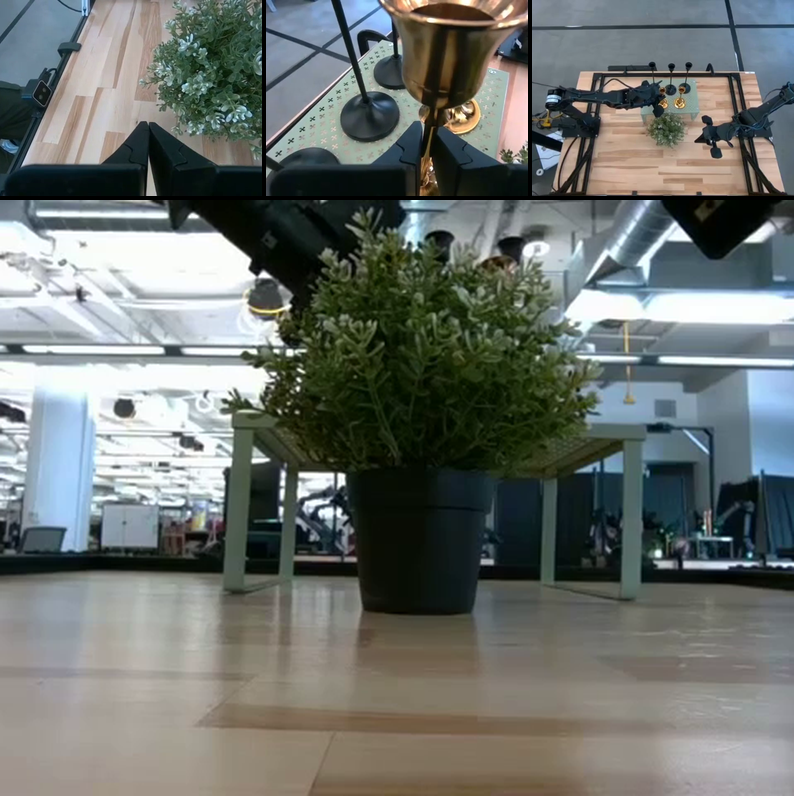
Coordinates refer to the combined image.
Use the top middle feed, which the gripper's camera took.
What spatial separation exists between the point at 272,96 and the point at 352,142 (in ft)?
6.077

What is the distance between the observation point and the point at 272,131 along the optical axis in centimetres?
143.9

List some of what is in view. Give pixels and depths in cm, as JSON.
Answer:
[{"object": "gold candle stick holder", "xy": [453, 49], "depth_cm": 5.3}]

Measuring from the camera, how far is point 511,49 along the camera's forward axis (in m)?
0.460

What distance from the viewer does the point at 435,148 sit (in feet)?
0.282

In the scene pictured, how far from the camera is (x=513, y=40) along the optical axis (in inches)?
18.45

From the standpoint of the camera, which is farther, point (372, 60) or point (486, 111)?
point (372, 60)

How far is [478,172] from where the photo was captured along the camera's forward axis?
0.139 ft

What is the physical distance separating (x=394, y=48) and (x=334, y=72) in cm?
175.5

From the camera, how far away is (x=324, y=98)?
250mm

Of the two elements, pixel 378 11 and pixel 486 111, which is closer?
pixel 486 111

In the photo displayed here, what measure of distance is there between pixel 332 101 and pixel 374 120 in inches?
3.07

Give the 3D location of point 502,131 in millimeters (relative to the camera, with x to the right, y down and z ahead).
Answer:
(219, 71, 349)

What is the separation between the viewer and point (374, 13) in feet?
8.897

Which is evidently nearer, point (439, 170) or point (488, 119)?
point (439, 170)

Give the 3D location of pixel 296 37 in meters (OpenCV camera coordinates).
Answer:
(-1.301, -0.789, 2.385)

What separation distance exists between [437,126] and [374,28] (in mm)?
2538

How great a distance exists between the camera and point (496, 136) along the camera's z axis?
193mm
